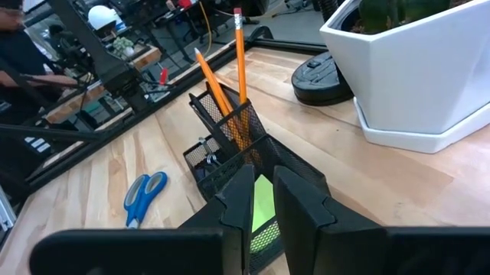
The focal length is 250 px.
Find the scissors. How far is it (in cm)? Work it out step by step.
Pixel: (148, 186)
Opposite edges: (126, 220), (157, 171)
Span in the image = √((157 - 126)² + (220 - 171)²) = 58 px
Actual span ≈ 8.8 cm
Distance from the camera = focal length × actual span / span in the image = 250 × 8.8 / 58 = 37.9 cm
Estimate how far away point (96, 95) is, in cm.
152.1
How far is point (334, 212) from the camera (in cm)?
6.6
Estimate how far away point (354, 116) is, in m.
0.335
